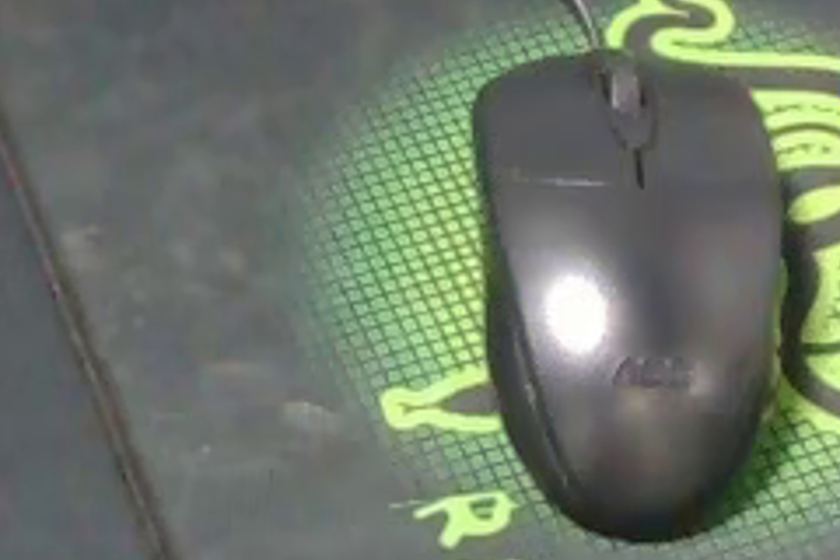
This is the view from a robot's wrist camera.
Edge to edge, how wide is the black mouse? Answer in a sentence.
I'd say 5.3 cm.

